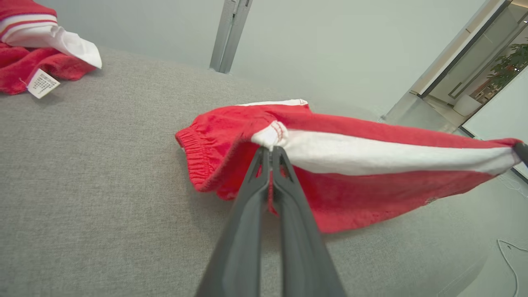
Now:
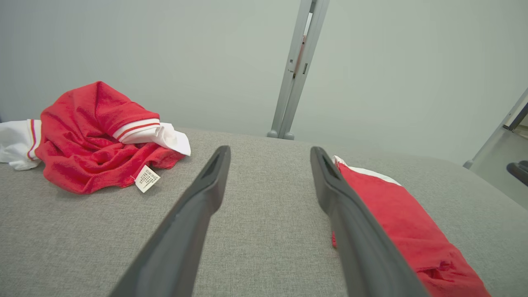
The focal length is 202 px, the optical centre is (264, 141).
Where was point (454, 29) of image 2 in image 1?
out of view
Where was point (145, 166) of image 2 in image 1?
[39, 70]
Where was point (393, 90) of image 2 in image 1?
[330, 41]
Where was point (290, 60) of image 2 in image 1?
out of view
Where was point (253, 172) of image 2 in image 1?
[179, 94]
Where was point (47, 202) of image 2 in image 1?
out of view
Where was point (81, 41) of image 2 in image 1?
out of view
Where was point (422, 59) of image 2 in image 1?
[359, 12]
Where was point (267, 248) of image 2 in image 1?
hidden
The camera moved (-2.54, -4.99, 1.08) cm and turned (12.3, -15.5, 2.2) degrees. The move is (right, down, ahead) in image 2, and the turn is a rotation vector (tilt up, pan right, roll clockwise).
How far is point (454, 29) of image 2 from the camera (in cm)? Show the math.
Match in image 1: out of view, so can't triangulate
Estimated depth ~ 63.9 cm
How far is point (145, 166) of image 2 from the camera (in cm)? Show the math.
Match in image 1: (39, 70)
Lens distortion: too large to triangulate
Estimated depth ~ 25.8 cm
